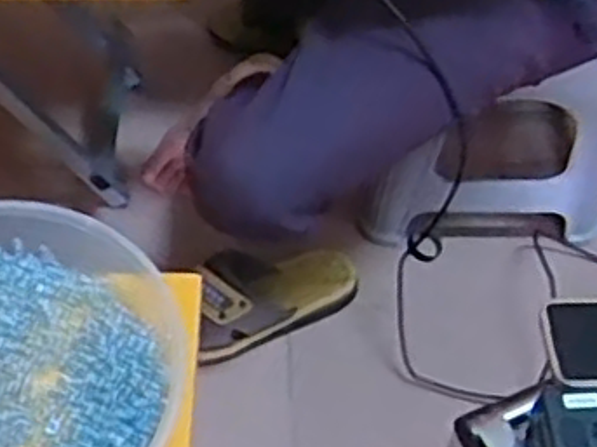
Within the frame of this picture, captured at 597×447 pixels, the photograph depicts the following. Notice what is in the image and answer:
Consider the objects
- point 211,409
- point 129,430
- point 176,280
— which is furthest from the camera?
point 211,409

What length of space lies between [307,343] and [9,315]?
1.924ft

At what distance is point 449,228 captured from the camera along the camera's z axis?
1.21 metres

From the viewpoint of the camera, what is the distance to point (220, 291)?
1090mm

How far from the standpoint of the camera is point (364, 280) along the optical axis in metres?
1.16

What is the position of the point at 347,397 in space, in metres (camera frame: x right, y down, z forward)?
(0.054, 0.196, 1.088)

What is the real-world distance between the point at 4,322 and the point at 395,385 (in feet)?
2.08

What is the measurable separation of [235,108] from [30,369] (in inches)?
14.50

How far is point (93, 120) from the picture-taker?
1229mm

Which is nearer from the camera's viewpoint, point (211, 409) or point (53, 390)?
point (53, 390)

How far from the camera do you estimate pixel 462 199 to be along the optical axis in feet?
3.81

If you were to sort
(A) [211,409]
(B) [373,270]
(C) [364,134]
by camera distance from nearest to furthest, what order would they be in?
(C) [364,134], (A) [211,409], (B) [373,270]

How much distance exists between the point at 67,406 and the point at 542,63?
621 mm

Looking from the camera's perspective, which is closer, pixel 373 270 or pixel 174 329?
pixel 174 329

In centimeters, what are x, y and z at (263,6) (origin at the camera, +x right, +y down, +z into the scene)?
(-4.4, -26.8, 120.2)

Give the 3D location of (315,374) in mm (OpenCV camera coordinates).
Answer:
(19, 171, 1093)

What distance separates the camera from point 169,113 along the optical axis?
53.00 inches

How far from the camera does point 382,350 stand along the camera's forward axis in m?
1.13

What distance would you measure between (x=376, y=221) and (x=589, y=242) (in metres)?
0.26

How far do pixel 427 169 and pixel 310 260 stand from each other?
172 millimetres

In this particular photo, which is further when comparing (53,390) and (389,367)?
(389,367)

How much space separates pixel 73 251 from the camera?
0.57 meters

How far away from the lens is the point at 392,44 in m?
0.88
